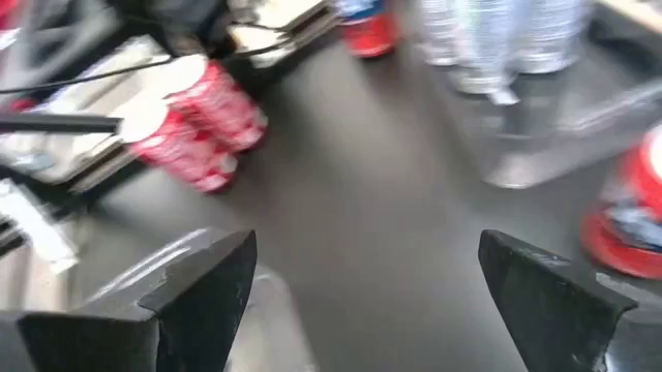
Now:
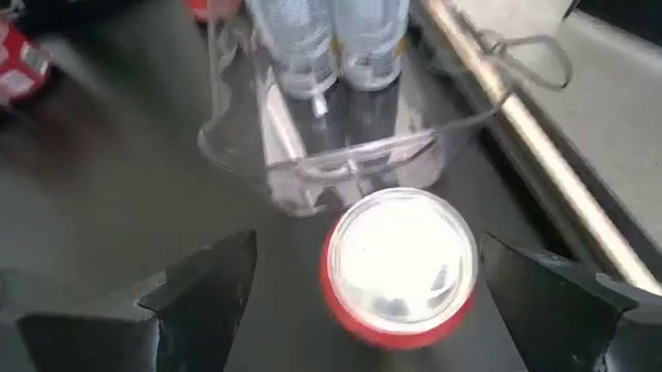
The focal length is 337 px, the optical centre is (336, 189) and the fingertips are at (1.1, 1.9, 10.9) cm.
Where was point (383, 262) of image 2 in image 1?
out of view
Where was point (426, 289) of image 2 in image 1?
out of view
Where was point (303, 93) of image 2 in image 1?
[485, 89]
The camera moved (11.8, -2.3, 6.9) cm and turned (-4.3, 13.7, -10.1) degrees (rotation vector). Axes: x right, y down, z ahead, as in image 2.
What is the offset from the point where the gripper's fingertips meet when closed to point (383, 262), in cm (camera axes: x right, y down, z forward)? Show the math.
Match in image 1: out of view, so can't triangulate
Estimated depth ≈ 12.3 cm
Right of the camera = (x - centre x) × depth / focal length = (383 - 336) × 12.3 / 337 = 1.7 cm
Down from the camera = (y - centre y) × depth / focal length = (262 - 189) × 12.3 / 337 = 2.7 cm
Offset = (right, down, depth) - fingertips = (1.7, 2.7, 12.3) - (1.1, 1.9, 10.9) = (0.6, 0.8, 1.4) cm
Between the fingers? maybe
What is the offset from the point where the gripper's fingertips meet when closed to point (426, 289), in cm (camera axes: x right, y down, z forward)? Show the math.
Match in image 1: out of view, so can't triangulate
Estimated depth ≈ 11.7 cm
Right of the camera = (x - centre x) × depth / focal length = (426 - 336) × 11.7 / 337 = 3.1 cm
Down from the camera = (y - centre y) × depth / focal length = (289 - 189) × 11.7 / 337 = 3.5 cm
Offset = (right, down, depth) - fingertips = (3.1, 3.5, 11.7) - (1.1, 1.9, 10.9) = (2.0, 1.6, 0.8) cm
Between the fingers? no
